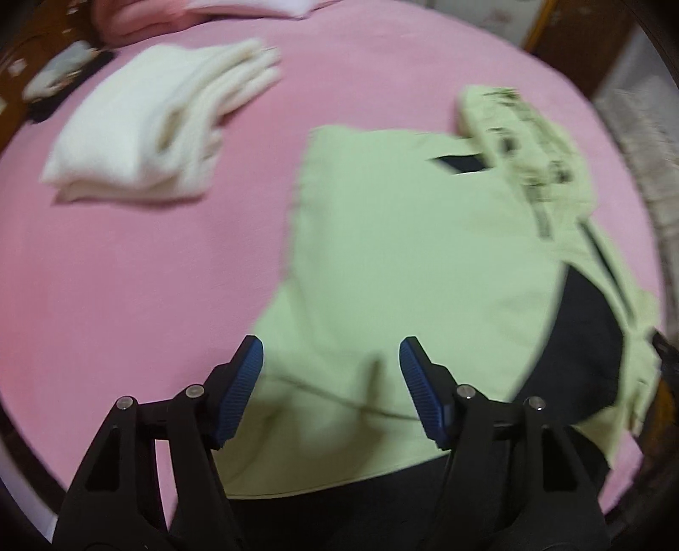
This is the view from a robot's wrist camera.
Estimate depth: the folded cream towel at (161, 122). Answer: Around 18.5cm.
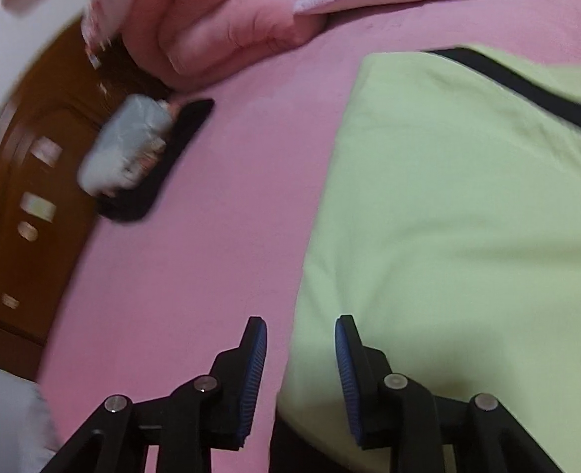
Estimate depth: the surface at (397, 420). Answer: Around 6.6cm.
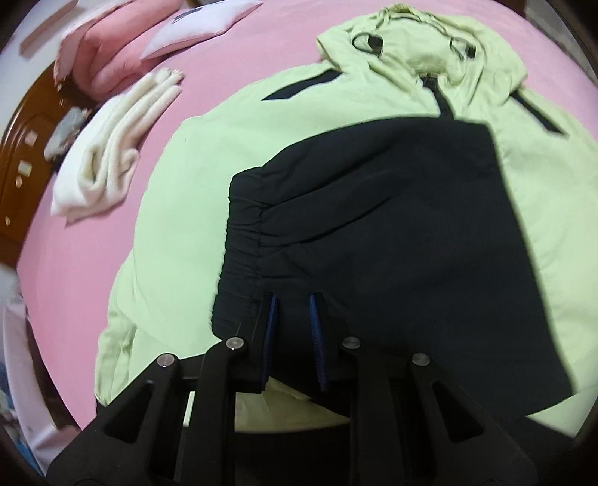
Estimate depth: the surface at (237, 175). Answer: Around 16.8cm.
